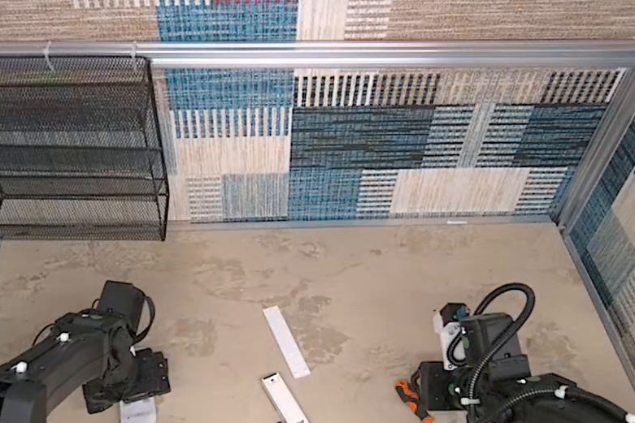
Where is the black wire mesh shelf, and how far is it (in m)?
(40, 148), 1.129 m
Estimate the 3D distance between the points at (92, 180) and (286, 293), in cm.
43.6
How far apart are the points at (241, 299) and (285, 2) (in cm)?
49.9
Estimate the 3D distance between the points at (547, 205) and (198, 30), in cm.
79.9
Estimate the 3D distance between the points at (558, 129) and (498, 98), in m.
0.14
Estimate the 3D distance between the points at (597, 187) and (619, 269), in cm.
17.1
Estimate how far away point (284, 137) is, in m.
1.14
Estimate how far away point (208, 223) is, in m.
1.27
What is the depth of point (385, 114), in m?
1.10
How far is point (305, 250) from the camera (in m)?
1.20
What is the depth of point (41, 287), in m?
1.14
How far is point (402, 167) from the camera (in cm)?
120.5
